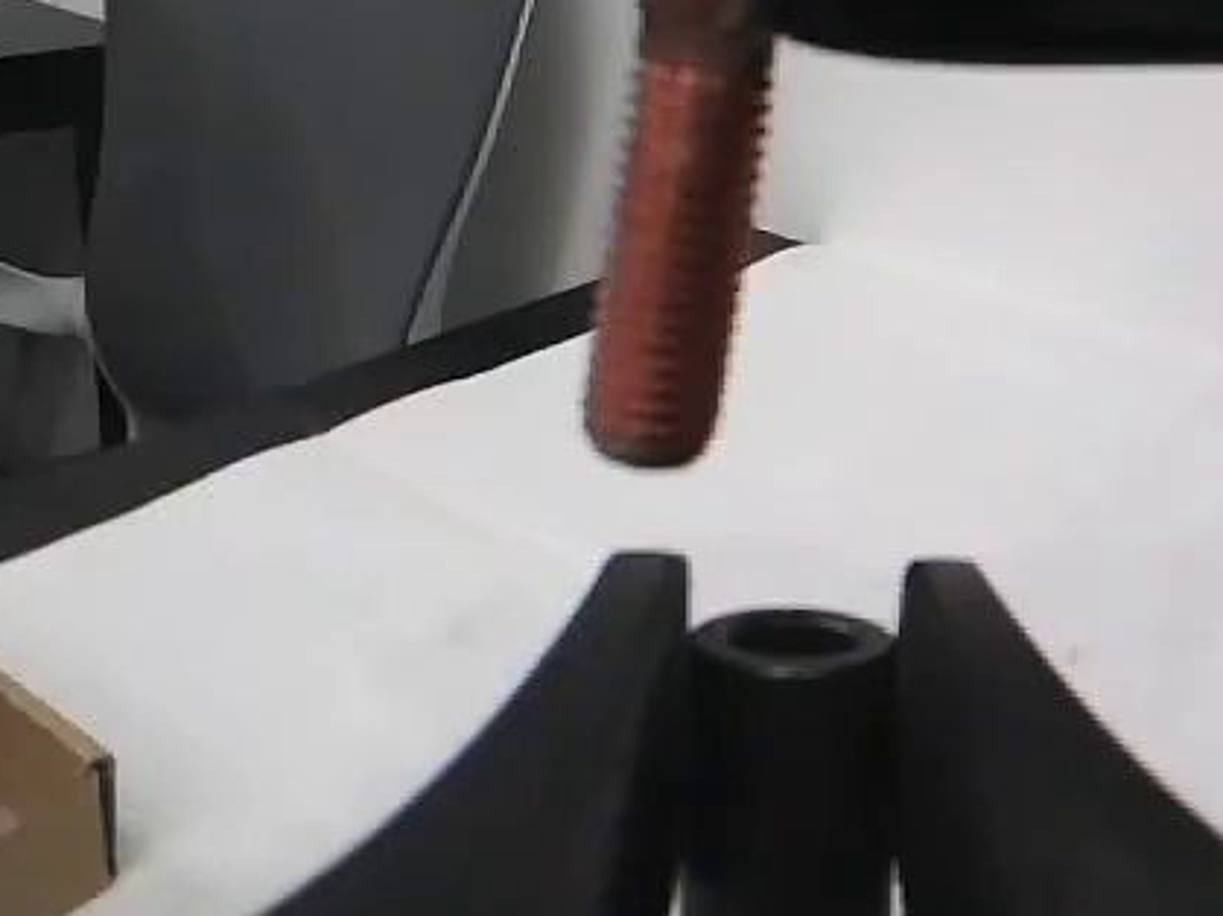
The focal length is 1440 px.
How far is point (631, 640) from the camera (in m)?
0.098
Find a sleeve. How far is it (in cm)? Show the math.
Position in the image: (789, 780)
Endpoints: (687, 821), (888, 825)
Size in pixels = √((888 - 687)² + (825 - 821)²) = 201 px
Actual size ≈ 1.5 cm
Distance from the camera = focal length · actual size / size in pixels = 1440 · 1.5 / 201 = 10.7 cm
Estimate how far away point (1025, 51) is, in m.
0.083
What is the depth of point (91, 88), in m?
1.353
